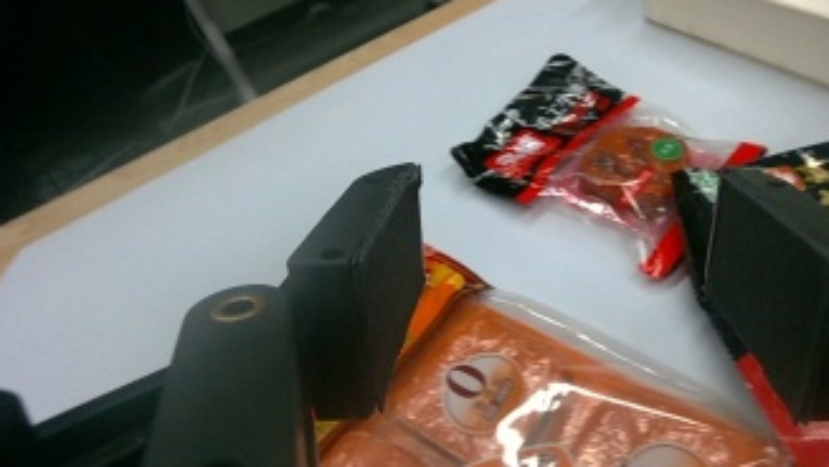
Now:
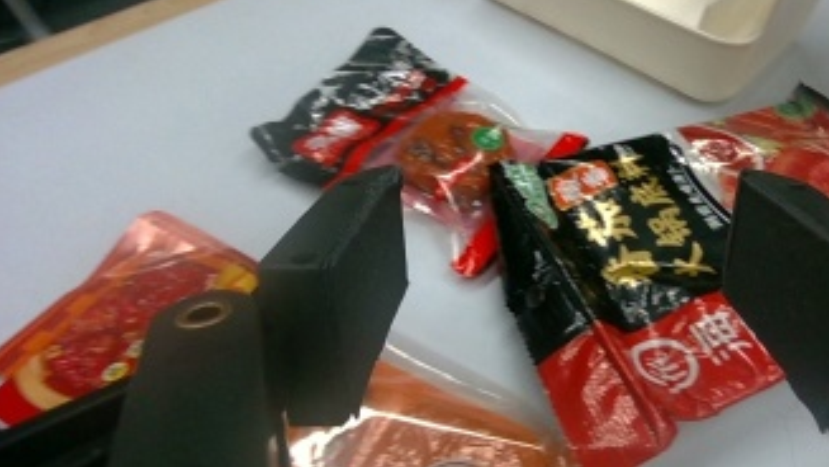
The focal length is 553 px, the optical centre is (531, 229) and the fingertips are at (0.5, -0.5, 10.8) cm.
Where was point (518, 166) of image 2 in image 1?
[702, 173]
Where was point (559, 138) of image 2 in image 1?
[735, 147]
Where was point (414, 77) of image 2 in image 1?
[589, 97]
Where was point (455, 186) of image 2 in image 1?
[638, 194]
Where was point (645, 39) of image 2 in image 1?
[819, 47]
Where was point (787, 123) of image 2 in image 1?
out of view
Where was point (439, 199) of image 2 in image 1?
[624, 206]
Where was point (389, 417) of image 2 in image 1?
[599, 399]
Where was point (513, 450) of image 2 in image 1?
[720, 438]
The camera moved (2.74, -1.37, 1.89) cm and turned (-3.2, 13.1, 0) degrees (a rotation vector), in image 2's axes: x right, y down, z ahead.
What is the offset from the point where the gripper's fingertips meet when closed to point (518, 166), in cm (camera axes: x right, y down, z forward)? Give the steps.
Match in image 1: (702, 173)
Lens distortion: small
Corrected for the turn = (702, 173) rotated by (3.2, -13.1, 0) degrees = (571, 145)
Disparity in x = 571 - 518 = 53 px
Pixels from centre = 571 - 531 = 40 px
Depth = (focal length × move right - pixels from centre × move ahead) / disparity = (553 × 2.74 - 40 × 1.89) / 53 = (1515.22 - 75.6) / 53 = 1439.62 / 53 = 27.2 cm
Right of the camera = (x - centre x) × depth / focal length = (518 - 531) × 27.2 / 553 = -0.6 cm
Down from the camera = (y - centre y) × depth / focal length = (166 - 229) × 27.2 / 553 = -3.1 cm
Offset = (right, down, depth) - fingertips = (-0.6, -3.1, 27.2) - (0.5, -0.5, 10.8) = (-1.1, -2.6, 16.4) cm
Between the fingers? no
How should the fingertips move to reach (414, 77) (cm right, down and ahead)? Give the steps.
Match in image 1: (589, 97)
Lens distortion: small
Corrected for the turn = (589, 97) rotated by (3.2, -13.1, 0) degrees = (462, 63)
Disparity in x = 462 - 414 = 48 px
Pixels from centre = 462 - 531 = -69 px
Depth = (focal length × move right - pixels from centre × move ahead) / disparity = (553 × 2.74 - (-69) × 1.89) / 48 = (1515.22 - (-130.41)) / 48 = 1645.63 / 48 = 34.3 cm
Right of the camera = (x - centre x) × depth / focal length = (414 - 531) × 34.3 / 553 = -7.3 cm
Down from the camera = (y - centre y) × depth / focal length = (77 - 229) × 34.3 / 553 = -9.4 cm
Offset = (right, down, depth) - fingertips = (-7.3, -9.4, 34.3) - (0.5, -0.5, 10.8) = (-7.8, -8.9, 23.5) cm
Between the fingers? no
